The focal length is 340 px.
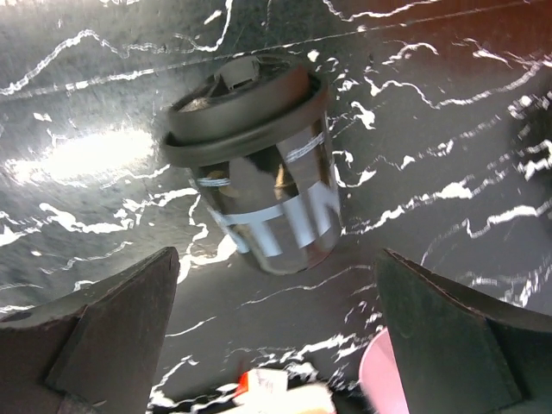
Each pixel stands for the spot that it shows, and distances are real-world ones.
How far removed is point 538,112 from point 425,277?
244 millimetres

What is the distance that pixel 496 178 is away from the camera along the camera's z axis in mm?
273

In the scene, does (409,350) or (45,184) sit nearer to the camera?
(409,350)

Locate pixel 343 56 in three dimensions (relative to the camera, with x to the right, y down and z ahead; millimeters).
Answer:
(42, -100, 219)

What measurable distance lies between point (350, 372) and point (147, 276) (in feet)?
0.826

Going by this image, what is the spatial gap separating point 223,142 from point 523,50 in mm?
242

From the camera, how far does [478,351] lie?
72 millimetres

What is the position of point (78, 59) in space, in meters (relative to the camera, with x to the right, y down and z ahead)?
(-0.114, -0.085, 0.189)

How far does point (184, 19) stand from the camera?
0.194 metres

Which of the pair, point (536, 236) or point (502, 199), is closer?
point (502, 199)

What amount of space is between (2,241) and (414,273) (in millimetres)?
241

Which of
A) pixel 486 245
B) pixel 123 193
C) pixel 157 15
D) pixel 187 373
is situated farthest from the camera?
pixel 486 245

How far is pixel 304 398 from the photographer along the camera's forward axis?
0.899 ft

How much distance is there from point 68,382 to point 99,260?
17.2 cm

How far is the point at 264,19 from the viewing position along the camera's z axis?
0.665ft

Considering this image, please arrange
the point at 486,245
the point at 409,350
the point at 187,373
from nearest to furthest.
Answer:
the point at 409,350
the point at 187,373
the point at 486,245

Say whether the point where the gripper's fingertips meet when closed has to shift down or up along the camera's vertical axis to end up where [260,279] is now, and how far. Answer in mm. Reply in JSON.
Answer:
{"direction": "down", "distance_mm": 33}

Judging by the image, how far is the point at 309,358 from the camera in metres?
0.289

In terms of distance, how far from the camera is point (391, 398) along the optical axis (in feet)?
0.856

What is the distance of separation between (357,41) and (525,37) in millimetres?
130

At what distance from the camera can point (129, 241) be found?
0.227 meters

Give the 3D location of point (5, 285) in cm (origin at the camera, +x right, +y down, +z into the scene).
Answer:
(-17.9, 4.9, 21.9)

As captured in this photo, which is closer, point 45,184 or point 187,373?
point 45,184

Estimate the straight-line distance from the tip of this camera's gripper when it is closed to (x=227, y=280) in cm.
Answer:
11.3

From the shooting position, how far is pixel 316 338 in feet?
0.933

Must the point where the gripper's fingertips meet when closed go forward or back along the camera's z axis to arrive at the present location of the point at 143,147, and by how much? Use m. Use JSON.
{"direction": "forward", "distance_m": 0.061}

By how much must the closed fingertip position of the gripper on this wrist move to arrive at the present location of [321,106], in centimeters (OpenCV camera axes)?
(2.1, -6.6, 0.4)
